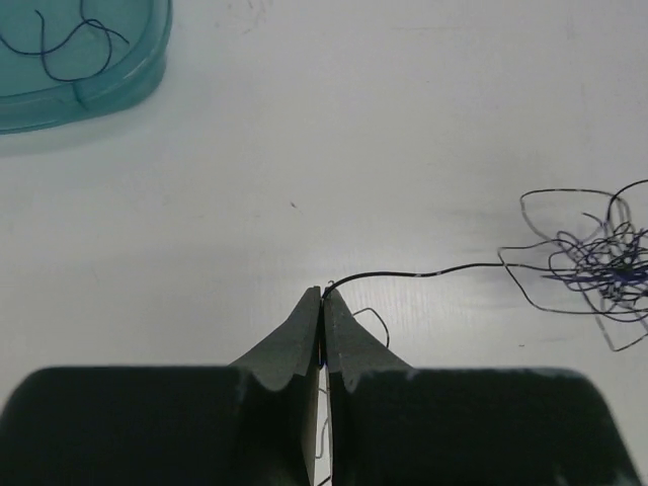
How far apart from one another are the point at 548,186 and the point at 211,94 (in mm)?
338

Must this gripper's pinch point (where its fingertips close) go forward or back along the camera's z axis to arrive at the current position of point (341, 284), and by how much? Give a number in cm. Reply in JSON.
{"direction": "forward", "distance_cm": 20.7}

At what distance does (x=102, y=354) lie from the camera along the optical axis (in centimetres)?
34.2

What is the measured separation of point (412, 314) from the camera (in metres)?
0.356

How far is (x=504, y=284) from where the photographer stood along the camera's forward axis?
1.189 ft

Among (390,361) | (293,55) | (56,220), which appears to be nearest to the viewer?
(390,361)

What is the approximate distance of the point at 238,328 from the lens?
1.145ft

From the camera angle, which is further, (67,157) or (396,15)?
(396,15)

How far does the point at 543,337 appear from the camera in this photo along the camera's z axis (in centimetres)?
35.8

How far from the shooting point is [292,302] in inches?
13.88

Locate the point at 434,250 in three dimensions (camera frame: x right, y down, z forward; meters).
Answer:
(0.112, -0.003, 0.363)

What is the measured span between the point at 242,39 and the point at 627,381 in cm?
49.0

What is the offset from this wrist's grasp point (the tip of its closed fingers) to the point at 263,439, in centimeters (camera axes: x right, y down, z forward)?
(-0.4, 0.2, -10.8)

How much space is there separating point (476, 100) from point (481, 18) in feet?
0.304

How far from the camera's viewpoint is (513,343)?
0.357 meters

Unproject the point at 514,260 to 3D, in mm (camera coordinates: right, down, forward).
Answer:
(189, 6, 365)

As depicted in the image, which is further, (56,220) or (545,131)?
(545,131)

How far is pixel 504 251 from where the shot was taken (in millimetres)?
366

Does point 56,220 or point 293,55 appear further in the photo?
point 293,55

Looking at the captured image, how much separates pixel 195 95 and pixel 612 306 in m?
0.443

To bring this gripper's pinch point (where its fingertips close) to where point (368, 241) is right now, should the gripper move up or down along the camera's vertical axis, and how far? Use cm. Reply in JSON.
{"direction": "up", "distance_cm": 2.9}

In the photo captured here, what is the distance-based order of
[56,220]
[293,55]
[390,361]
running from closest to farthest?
[390,361]
[56,220]
[293,55]

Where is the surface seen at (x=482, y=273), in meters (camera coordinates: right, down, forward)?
(0.157, 0.018, 0.363)

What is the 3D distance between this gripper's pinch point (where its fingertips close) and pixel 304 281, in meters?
0.206

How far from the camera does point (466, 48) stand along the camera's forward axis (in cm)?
39.1

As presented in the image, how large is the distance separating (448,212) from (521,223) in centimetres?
7.3

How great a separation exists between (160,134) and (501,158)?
0.327m
